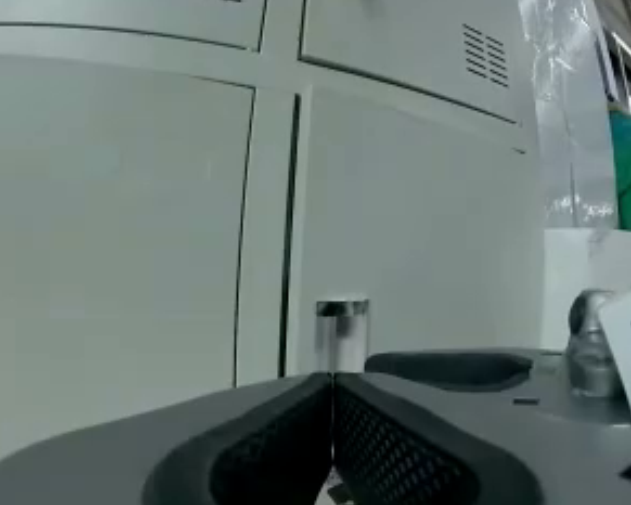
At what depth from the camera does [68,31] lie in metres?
0.169

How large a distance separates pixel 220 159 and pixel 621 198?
3.627 ft

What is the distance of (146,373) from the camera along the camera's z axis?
19.7 cm

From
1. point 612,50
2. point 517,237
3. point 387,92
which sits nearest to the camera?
point 387,92

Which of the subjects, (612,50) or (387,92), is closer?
(387,92)

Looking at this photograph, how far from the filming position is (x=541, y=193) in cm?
31.5

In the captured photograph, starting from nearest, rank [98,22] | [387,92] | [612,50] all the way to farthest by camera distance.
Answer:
1. [98,22]
2. [387,92]
3. [612,50]

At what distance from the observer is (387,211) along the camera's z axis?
0.250 meters

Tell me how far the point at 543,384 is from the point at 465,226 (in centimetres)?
19.6

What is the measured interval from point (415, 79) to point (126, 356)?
31.1 centimetres

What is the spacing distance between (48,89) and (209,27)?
12.1 cm

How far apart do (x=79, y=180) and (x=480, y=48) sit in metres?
0.386

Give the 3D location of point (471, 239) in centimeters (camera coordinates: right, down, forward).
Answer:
(14.2, -1.0, 28.0)

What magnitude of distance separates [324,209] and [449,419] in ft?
0.569

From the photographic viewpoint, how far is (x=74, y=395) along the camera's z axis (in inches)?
7.05

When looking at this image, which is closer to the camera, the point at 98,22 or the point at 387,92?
the point at 98,22

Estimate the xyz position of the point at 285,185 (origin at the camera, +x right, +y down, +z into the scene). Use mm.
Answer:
(-22, -47, 226)

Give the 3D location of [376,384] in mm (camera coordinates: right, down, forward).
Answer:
(20, 44, 104)

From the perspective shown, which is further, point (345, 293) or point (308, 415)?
point (345, 293)

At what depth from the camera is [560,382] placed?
98mm

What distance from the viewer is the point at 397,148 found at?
252mm

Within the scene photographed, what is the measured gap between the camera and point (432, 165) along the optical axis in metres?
0.263

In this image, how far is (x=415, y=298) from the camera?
0.260m
